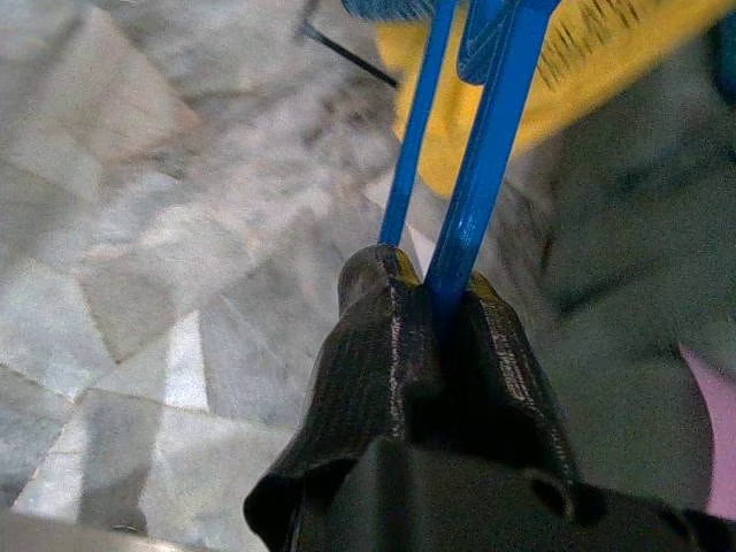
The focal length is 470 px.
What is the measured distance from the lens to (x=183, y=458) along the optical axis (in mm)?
673

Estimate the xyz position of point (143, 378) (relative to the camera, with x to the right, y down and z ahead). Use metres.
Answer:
(-0.335, 0.163, 0.692)

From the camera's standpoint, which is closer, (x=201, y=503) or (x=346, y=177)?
(x=201, y=503)

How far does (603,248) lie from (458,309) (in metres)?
0.94

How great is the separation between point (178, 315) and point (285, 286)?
0.589 feet

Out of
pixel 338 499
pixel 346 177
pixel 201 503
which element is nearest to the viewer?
pixel 338 499

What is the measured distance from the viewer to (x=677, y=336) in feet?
2.15

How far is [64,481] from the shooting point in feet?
2.03

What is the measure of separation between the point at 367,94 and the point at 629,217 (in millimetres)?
590

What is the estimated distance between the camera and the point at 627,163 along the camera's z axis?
904 millimetres

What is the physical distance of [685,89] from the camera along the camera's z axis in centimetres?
84.2

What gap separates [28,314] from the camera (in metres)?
0.68

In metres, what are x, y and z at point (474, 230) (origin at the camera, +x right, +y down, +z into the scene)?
(0.018, -0.006, 0.075)

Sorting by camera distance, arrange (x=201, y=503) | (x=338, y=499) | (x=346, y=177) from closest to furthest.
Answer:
(x=338, y=499) < (x=201, y=503) < (x=346, y=177)

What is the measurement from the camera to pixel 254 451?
70.7 centimetres

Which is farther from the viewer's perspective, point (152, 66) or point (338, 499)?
point (152, 66)

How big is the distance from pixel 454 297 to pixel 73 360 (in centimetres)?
75.2

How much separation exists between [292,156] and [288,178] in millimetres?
50

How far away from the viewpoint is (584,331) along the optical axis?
862mm

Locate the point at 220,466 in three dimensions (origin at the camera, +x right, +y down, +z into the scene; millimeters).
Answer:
(-217, 291, 685)

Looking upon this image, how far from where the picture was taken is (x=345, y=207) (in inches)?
35.29

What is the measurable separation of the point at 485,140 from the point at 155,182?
2.756 ft

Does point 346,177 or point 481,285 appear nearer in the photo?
point 481,285
